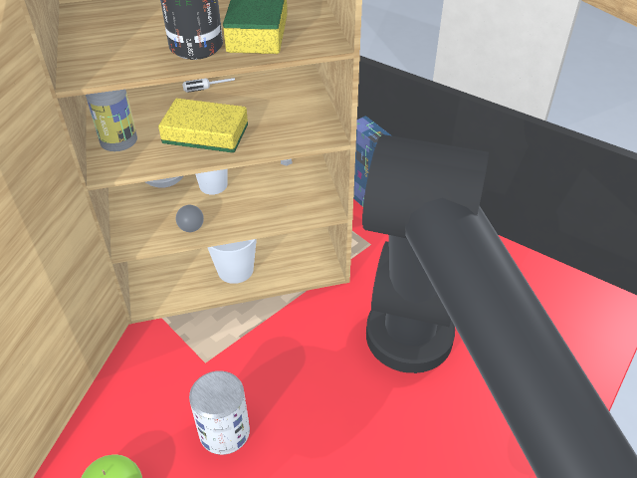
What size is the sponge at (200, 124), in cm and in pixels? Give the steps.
True span ≈ 11.7 cm
Edges: (162, 119), (244, 130)
Span in pixels = sqrt((244 - 162)^2 + (130 - 119)^2) = 83 px
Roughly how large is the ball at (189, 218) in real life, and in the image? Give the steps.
True span ≈ 4.0 cm
Edges: (176, 218), (203, 218)
Span in pixels = 203 - 176 = 27 px
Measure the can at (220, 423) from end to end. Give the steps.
True span ≈ 12.3 cm
Edges: (212, 371), (226, 453)
Span in pixels = sqrt((226 - 212)^2 + (453 - 371)^2) = 83 px
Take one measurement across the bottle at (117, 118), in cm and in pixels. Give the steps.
True span ≈ 5.1 cm
Edges: (95, 124), (131, 115)
Span in pixels = sqrt((131 - 95)^2 + (124 - 115)^2) = 37 px
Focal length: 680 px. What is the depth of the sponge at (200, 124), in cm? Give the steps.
Distance = focal length * true span / span in pixels = 680 * 11.7 / 83 = 95.9 cm
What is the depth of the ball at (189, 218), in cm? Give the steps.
Distance = focal length * true span / span in pixels = 680 * 4.0 / 27 = 100.7 cm
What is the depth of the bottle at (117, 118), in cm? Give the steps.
Distance = focal length * true span / span in pixels = 680 * 5.1 / 37 = 93.7 cm
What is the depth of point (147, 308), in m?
1.152
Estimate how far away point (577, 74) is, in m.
3.174
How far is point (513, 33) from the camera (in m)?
2.635
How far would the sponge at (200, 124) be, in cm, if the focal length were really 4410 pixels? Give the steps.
Distance = focal length * true span / span in pixels = 4410 * 11.7 / 83 = 621.7 cm
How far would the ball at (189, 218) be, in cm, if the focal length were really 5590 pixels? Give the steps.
Distance = focal length * true span / span in pixels = 5590 * 4.0 / 27 = 828.1 cm
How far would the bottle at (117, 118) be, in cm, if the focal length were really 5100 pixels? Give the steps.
Distance = focal length * true span / span in pixels = 5100 * 5.1 / 37 = 703.0 cm
